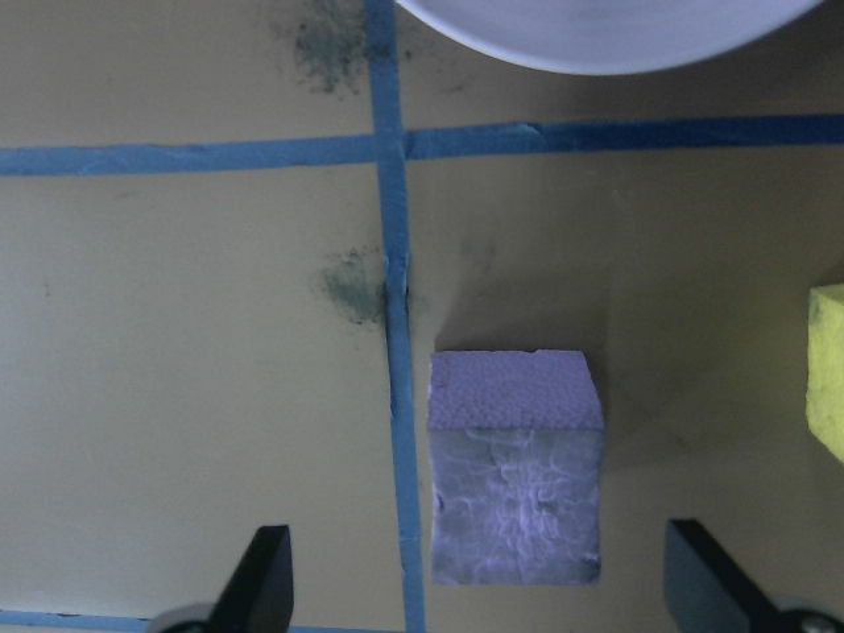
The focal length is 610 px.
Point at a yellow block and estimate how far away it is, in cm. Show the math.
Location: (824, 394)
Edges: (825, 286), (825, 446)
Apparent size = 446 - 286 = 160 px
True size ≈ 6.2 cm
Depth = focal length · true size / apparent size = 610 · 6.2 / 160 = 23.6 cm
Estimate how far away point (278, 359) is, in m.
0.252
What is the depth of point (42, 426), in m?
0.275
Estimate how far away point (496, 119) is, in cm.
21.1
